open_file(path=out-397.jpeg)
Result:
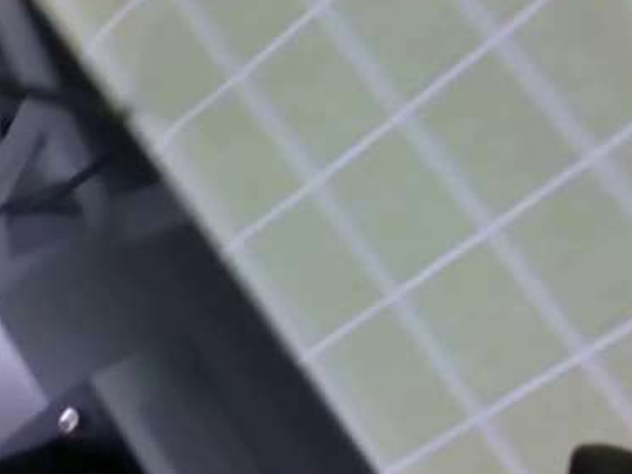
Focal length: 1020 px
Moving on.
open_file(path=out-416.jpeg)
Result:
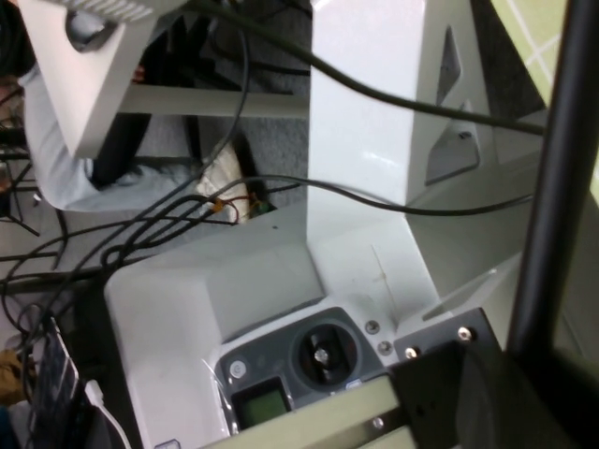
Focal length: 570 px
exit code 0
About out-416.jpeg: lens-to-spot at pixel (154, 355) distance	0.57 m
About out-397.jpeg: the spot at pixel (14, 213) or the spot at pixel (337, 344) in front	the spot at pixel (337, 344)
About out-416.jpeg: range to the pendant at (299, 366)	0.47 m
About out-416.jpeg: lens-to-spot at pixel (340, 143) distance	0.51 m
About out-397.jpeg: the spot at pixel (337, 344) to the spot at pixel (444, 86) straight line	0.10 m
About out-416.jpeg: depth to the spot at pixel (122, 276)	0.60 m
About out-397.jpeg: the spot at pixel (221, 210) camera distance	0.37 m
